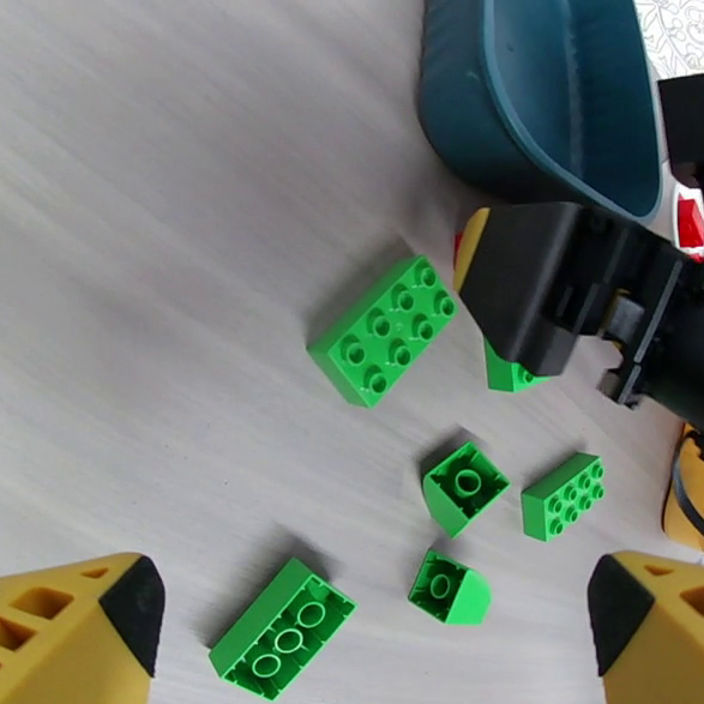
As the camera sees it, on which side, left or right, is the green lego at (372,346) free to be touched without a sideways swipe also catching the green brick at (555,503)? Left.
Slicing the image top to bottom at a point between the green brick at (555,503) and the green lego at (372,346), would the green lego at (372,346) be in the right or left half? Left.
